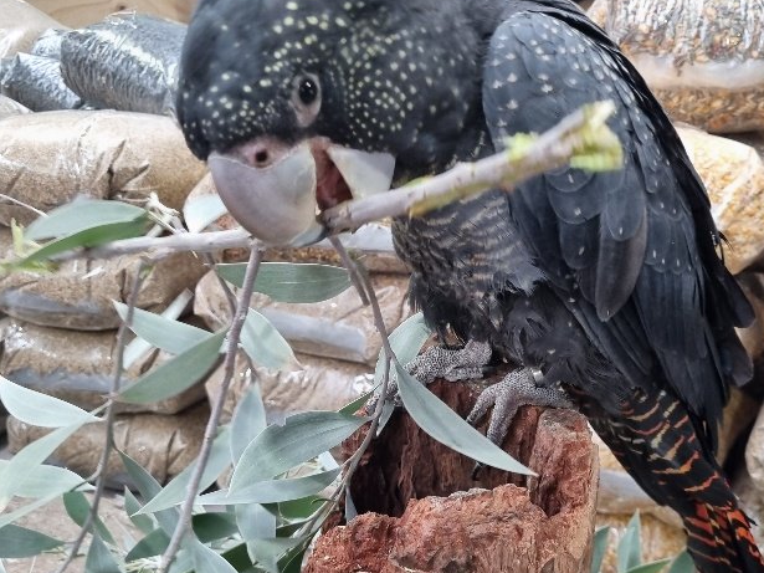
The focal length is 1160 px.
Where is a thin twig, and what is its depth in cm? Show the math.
Pixel: (406, 195)
Opposite edges: (56, 260), (613, 139)
Span in the image = sqrt((613 - 56)^2 + (260 - 139)^2) = 570 px
Real span: about 24.2 cm
Distance = focal length * real span / span in the image = 1160 * 24.2 / 570 = 49.2 cm
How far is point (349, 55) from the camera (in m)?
0.696
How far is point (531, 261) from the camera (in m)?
0.842
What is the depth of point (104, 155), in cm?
135.1
